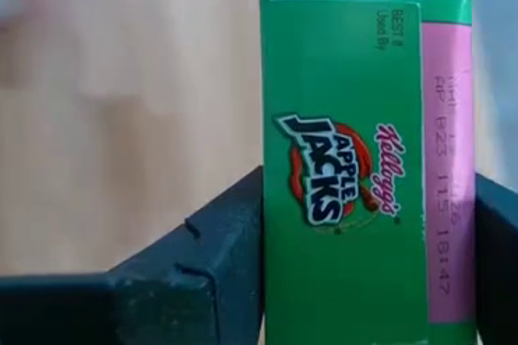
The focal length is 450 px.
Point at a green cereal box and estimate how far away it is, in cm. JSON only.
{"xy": [366, 43], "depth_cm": 8.1}
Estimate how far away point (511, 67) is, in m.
1.498
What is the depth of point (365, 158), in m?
0.081
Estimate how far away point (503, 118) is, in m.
1.480
